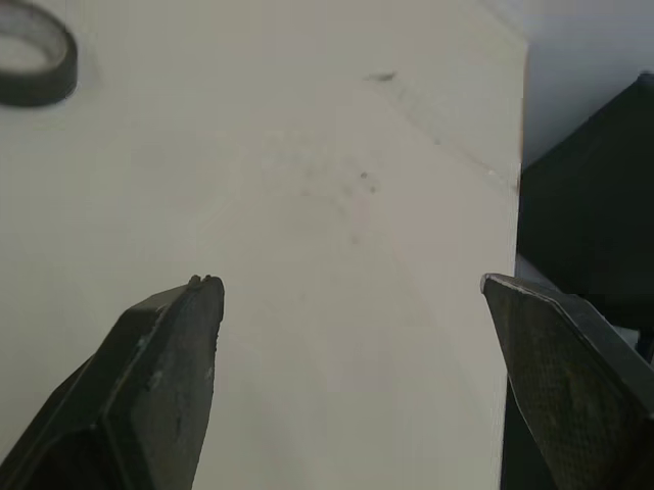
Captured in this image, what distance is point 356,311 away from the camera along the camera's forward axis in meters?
0.187

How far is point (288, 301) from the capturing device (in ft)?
0.560

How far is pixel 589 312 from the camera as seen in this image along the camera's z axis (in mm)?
70

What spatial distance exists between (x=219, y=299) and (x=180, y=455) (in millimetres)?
40

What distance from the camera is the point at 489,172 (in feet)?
1.051

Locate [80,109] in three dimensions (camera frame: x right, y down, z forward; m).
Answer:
(-0.107, -0.060, 0.172)

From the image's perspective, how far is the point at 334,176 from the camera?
0.754 feet

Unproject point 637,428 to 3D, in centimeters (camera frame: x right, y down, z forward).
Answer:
(4.3, 2.5, 5.4)

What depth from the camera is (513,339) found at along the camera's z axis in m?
0.087

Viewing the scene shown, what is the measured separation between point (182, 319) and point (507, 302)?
0.070 metres

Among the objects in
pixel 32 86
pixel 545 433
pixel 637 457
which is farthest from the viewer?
pixel 32 86

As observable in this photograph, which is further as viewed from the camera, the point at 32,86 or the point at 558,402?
the point at 32,86

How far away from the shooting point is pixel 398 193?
24.9cm

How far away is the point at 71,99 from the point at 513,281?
18.9cm

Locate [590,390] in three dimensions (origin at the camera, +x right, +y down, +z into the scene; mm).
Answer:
(42, 23, 62)

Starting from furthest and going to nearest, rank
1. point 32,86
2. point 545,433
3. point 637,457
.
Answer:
point 32,86 > point 545,433 > point 637,457

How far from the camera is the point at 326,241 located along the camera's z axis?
0.202 meters

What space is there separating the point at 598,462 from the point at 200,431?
0.070 m

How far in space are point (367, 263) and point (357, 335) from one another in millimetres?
42

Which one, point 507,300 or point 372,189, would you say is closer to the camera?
point 507,300

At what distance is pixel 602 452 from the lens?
0.060 metres

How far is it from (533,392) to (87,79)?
8.31 inches

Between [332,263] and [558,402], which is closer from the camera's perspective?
[558,402]
